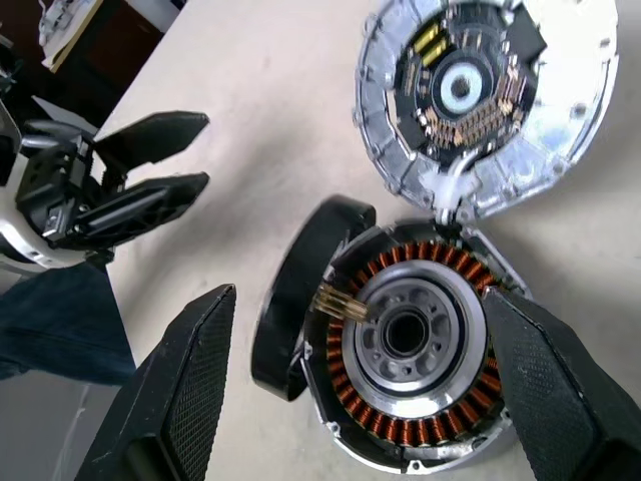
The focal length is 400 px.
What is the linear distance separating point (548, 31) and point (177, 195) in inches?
6.54

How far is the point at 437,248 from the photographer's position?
5.73 inches

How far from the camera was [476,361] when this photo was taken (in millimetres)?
124

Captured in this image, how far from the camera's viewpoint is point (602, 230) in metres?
0.134

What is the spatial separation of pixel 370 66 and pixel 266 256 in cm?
12.1

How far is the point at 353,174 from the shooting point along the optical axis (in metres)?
0.217

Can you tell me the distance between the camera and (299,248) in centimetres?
14.2

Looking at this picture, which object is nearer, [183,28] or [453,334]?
[453,334]

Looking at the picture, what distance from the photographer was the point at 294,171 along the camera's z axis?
249mm

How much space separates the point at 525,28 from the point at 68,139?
0.235 meters

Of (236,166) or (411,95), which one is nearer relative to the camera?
(411,95)

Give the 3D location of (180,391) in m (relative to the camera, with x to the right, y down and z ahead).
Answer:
(-0.023, 0.026, 0.068)

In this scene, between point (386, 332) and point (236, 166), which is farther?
point (236, 166)

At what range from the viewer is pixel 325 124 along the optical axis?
0.250 meters

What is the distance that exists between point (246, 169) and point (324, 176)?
76mm

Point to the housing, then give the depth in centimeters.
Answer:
(410, 341), 14.0 centimeters

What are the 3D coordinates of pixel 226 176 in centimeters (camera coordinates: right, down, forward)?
(-6.6, -4.8, 29.6)

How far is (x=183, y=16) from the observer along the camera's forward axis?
53.6cm
